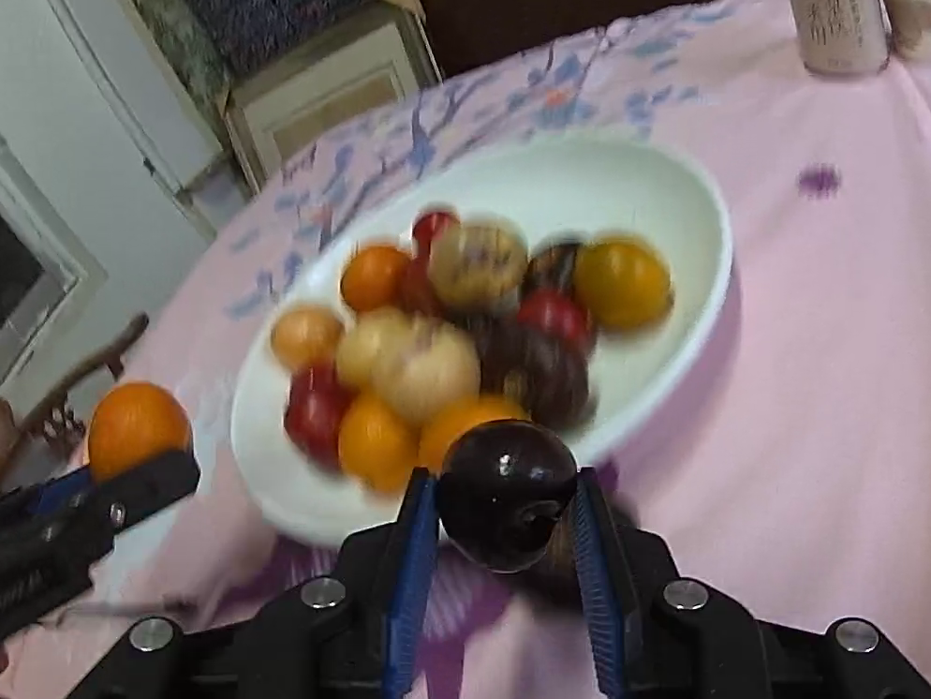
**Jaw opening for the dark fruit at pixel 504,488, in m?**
That'd be about 0.028 metres.

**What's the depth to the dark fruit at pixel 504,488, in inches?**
It's roughly 4.6 inches from the lens.

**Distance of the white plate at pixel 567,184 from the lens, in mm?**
The depth is 318 millimetres.

